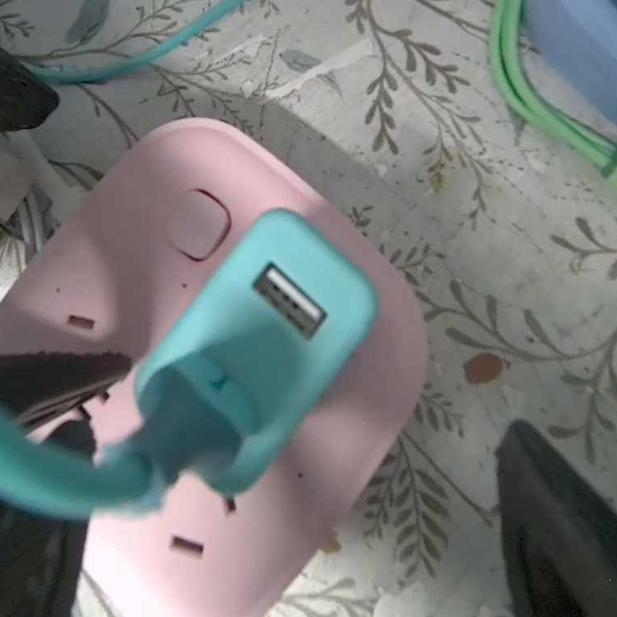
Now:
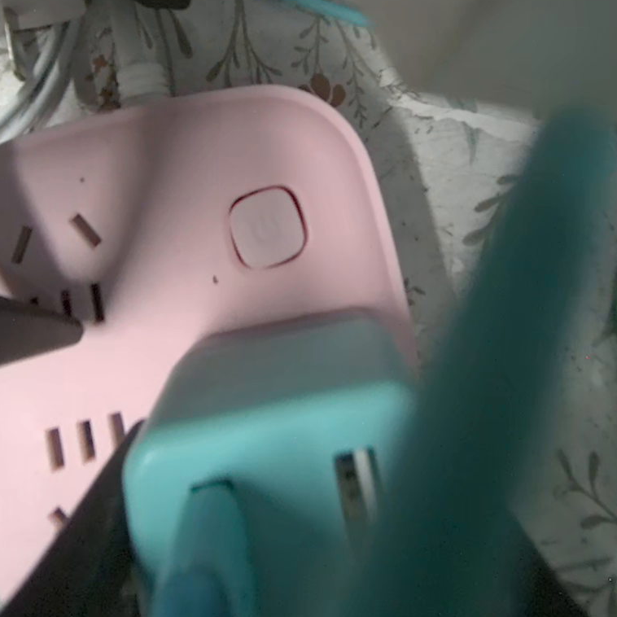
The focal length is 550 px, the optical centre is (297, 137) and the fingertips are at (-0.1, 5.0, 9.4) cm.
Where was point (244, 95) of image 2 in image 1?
[131, 155]
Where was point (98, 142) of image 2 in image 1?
[57, 257]
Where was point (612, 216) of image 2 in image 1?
[462, 52]
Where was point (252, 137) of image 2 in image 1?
[150, 175]
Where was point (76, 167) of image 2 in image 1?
[50, 284]
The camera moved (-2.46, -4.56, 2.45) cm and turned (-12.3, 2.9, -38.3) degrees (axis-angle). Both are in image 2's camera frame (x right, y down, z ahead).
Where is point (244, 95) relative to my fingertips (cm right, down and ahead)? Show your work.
Match in image 1: (131, 155)
Lens distortion: small
Without the rotation = (131, 155) rotated by (12.3, -2.9, 38.3) degrees = (161, -79)
Parallax in y = -79 − 95 = -174 px
Pixels from centre = -79 − 137 = -216 px
Depth = (focal length × move down − pixels from centre × move ahead) ÷ parallax = (550 × (-4.56) − (-216) × 2.45) ÷ (-174) = (-2508 − (-529.2)) ÷ (-174) = -1978.8 ÷ (-174) = 11.4 cm
Right of the camera = (x − centre x) × depth ÷ focal length = (244 − 297) × 11.4 ÷ 550 = -1.1 cm
Down from the camera = (y − centre y) × depth ÷ focal length = (95 − 137) × 11.4 ÷ 550 = -0.9 cm
From the fingertips = (right, down, depth) − fingertips = (-1.1, -0.9, 11.4) − (-0.1, 5.0, 9.4) = (-1.0, -5.9, 2.0) cm
Would closing now pinch that exact spot? no
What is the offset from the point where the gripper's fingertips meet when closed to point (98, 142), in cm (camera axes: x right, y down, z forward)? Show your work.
Match in image 1: (57, 257)
Lens distortion: small
Without the rotation = (57, 257) rotated by (12.3, -2.9, 38.3) degrees = (38, -41)
Parallax in y = -41 − 142 = -183 px
Pixels from centre = -41 − 137 = -178 px
Depth = (focal length × move down − pixels from centre × move ahead) ÷ parallax = (550 × (-4.56) − (-178) × 2.45) ÷ (-183) = (-2508 − (-436.1)) ÷ (-183) = -2071.9 ÷ (-183) = 11.3 cm
Right of the camera = (x − centre x) × depth ÷ focal length = (98 − 297) × 11.3 ÷ 550 = -4.1 cm
Down from the camera = (y − centre y) × depth ÷ focal length = (142 − 137) × 11.3 ÷ 550 = 0.1 cm
From the fingertips = (right, down, depth) − fingertips = (-4.1, 0.1, 11.3) − (-0.1, 5.0, 9.4) = (-4.0, -4.9, 1.9) cm
Would closing now pinch that exact spot? no
